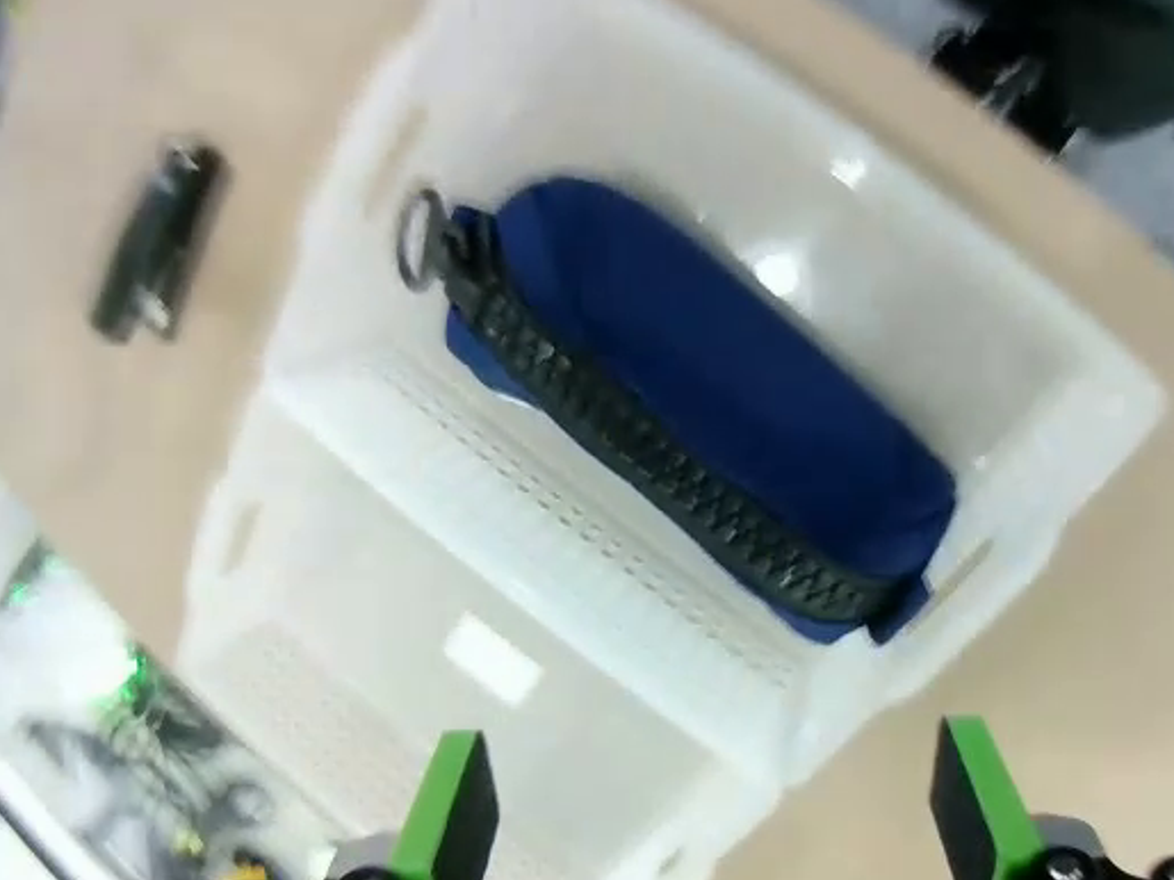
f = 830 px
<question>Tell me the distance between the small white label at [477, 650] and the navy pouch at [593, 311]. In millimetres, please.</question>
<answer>roughly 234 mm</answer>
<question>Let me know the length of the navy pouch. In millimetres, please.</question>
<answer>roughly 207 mm</answer>
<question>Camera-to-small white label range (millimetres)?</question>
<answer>roughly 435 mm</answer>
